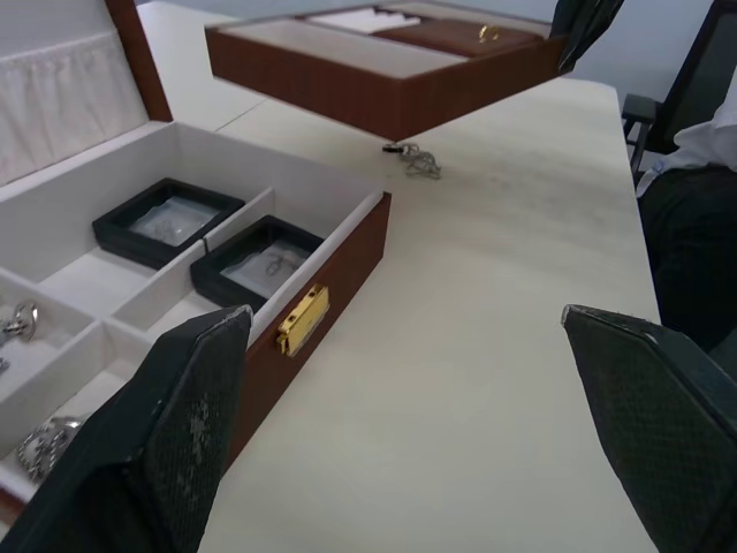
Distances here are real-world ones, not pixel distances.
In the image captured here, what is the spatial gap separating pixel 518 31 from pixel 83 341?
13.27 inches

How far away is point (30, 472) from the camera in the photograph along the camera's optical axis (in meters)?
0.17

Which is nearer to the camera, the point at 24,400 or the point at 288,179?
the point at 24,400

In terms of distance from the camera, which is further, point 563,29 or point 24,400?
point 563,29

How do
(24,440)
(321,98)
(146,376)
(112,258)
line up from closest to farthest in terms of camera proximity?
(146,376), (24,440), (321,98), (112,258)

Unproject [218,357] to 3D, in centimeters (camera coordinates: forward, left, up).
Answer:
(8.2, 2.7, -1.5)

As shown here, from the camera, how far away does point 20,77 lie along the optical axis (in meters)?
0.24

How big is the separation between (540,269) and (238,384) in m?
0.27

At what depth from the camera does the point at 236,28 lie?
0.910 ft

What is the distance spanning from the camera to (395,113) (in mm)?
205

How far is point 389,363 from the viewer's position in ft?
0.81

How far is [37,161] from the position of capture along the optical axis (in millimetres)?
261

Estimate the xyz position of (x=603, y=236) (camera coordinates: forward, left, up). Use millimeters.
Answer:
(356, -187, 31)

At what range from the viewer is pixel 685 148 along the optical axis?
2.814 ft

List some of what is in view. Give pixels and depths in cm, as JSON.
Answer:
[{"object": "tray", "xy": [380, 82], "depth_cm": 20.3}]

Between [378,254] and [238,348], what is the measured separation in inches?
8.26

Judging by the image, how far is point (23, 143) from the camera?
25.2 centimetres
